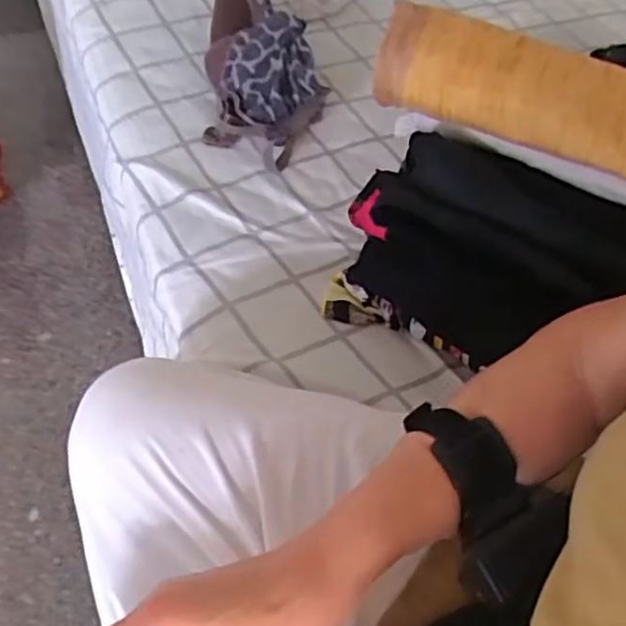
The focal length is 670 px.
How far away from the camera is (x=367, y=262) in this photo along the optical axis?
1.839 feet

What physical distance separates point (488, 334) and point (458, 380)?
0.047 m

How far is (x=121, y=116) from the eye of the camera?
2.373 feet

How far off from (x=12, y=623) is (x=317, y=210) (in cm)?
57.5

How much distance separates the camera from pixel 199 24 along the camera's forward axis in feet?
2.747

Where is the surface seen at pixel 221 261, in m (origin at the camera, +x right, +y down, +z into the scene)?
(-0.082, -0.047, 0.609)

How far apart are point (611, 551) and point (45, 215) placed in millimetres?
1126

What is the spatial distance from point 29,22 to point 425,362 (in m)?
1.600

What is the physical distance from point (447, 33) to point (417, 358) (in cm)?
26.8

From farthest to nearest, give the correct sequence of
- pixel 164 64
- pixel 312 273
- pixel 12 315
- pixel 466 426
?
pixel 12 315, pixel 164 64, pixel 312 273, pixel 466 426

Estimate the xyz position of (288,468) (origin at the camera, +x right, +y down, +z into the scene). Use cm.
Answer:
(-1.4, 9.3, 40.3)

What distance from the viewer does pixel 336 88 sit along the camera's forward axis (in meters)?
0.775

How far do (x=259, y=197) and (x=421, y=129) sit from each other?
0.558 feet

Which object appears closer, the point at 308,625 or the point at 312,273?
the point at 308,625

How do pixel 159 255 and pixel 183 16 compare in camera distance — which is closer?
pixel 159 255

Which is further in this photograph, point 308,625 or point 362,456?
point 362,456

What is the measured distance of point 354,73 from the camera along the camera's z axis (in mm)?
797

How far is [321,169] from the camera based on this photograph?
0.698 m

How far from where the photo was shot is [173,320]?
0.599m

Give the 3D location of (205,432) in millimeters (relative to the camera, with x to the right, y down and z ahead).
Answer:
(-66, 74, 420)

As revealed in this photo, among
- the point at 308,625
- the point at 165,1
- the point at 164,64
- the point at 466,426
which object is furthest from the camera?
the point at 165,1

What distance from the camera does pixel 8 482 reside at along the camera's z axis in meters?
0.876

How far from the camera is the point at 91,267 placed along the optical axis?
3.647 feet
